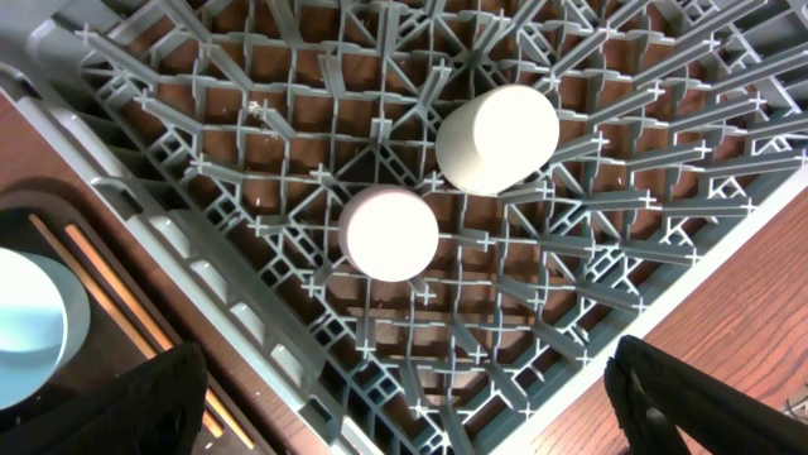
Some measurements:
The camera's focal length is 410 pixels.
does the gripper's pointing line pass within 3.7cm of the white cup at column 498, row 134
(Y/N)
N.
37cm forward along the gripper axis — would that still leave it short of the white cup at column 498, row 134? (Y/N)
N.
